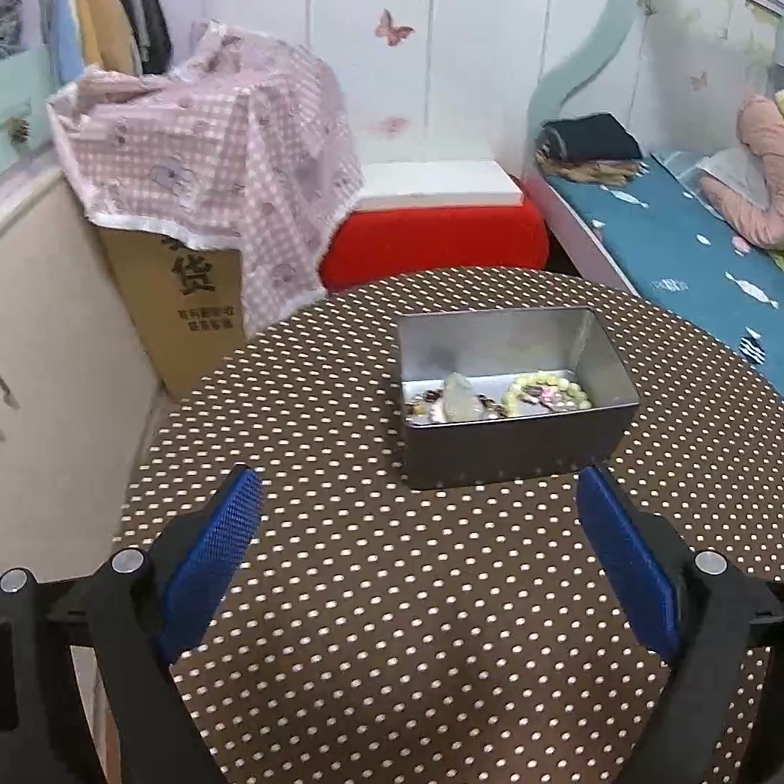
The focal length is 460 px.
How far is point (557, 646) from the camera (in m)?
0.21
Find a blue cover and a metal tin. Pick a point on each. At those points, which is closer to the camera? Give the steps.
Blue cover: at (675, 252), depth ~ 108.0 cm
Metal tin: at (492, 349), depth ~ 33.1 cm
Comparison: 33.1 < 108.0
Closer to the camera: metal tin
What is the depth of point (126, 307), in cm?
98.4
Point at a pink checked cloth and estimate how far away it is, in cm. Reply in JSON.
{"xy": [230, 150], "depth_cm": 73.3}
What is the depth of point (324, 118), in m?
1.13
